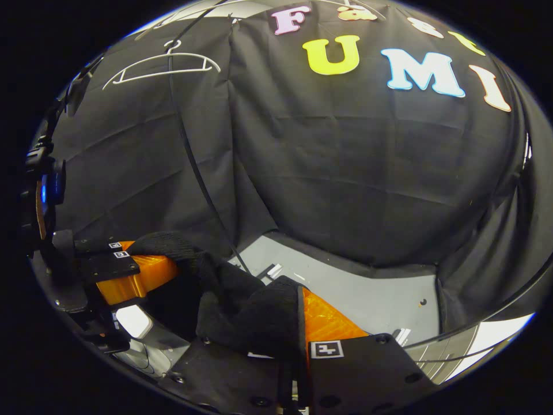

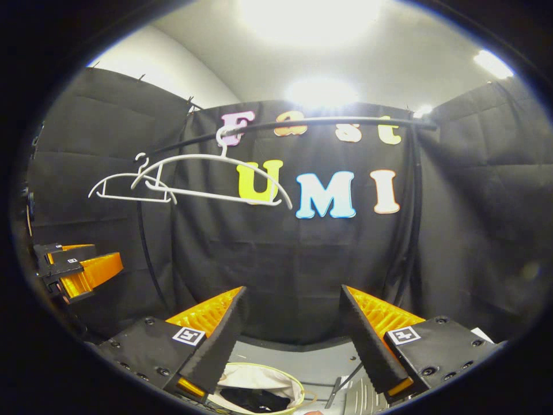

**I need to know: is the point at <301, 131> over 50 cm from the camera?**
yes

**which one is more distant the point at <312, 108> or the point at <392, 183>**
the point at <312, 108>

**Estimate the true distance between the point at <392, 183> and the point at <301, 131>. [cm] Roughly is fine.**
about 70 cm

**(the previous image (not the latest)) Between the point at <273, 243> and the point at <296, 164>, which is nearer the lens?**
the point at <296, 164>

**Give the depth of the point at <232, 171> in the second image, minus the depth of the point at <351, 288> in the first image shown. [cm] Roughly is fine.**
33 cm

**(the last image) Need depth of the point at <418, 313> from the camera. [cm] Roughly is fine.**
about 59 cm

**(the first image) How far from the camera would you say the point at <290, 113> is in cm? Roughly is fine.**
about 74 cm

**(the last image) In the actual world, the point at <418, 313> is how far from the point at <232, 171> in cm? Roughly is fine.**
about 148 cm

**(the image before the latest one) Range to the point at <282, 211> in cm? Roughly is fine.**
about 104 cm

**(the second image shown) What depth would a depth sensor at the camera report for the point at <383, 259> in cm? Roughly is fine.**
about 91 cm

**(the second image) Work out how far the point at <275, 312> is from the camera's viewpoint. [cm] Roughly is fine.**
about 96 cm

